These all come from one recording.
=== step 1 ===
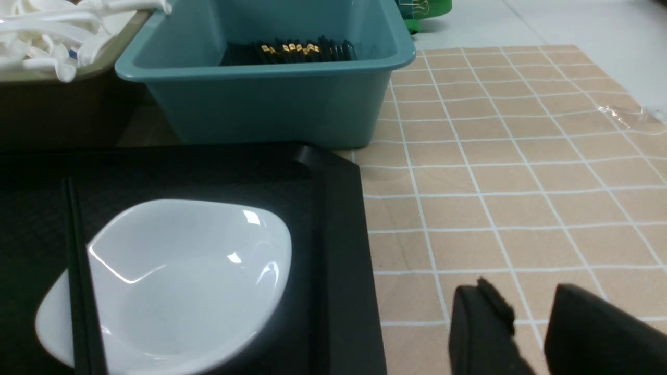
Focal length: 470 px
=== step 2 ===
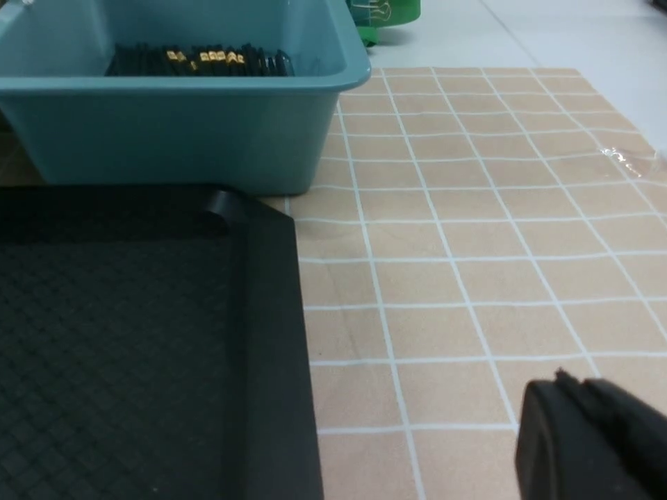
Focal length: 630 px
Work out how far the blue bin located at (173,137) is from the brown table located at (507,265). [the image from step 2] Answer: Straight line: 205 millimeters.
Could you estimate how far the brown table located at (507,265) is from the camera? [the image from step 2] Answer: That's 363 millimeters.
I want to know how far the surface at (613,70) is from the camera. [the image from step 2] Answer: 621 millimeters or so.
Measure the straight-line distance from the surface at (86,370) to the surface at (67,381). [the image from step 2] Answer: Straight line: 9 millimeters.
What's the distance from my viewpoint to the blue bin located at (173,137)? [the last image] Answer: 362 millimeters, roughly.
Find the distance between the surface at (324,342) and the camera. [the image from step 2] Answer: 306 millimeters or so.
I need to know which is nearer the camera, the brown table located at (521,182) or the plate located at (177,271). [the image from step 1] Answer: The plate sits closer.
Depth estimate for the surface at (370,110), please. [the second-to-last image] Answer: 377 millimeters from the camera.
